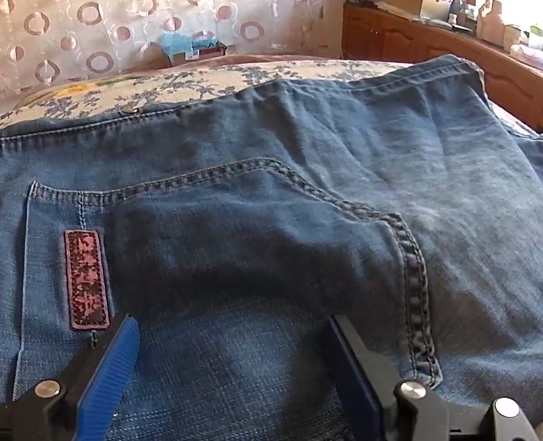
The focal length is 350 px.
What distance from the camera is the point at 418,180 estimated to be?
18.9 cm

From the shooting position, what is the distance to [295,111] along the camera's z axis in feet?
0.698

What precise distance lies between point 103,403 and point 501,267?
0.487ft

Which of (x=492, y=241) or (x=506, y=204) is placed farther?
(x=506, y=204)

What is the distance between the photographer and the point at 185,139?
0.609 ft

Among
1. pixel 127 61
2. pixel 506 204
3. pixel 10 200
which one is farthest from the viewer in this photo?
pixel 127 61

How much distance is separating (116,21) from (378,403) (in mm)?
2005

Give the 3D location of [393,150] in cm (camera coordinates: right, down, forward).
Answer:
(8.3, -4.7, 22.1)

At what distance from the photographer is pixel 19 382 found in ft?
0.246

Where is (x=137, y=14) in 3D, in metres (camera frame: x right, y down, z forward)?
(-0.685, -1.126, 1.533)

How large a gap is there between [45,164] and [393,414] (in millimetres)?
182

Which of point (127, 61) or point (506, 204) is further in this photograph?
point (127, 61)

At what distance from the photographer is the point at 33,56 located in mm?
1414

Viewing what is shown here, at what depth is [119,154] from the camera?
0.561 ft

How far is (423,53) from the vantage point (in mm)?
1435

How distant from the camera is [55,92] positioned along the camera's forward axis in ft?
3.331

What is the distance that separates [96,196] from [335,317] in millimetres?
114

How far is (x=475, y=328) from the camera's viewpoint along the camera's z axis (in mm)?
101

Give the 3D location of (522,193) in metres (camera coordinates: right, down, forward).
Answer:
(0.152, -0.018, 0.168)

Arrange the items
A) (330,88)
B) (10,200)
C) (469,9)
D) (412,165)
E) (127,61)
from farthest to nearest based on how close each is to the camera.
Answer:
(127,61)
(469,9)
(330,88)
(412,165)
(10,200)

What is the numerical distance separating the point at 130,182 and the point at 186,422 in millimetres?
114

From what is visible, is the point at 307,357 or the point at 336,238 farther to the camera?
the point at 336,238

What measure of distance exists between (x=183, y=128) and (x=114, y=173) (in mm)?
51
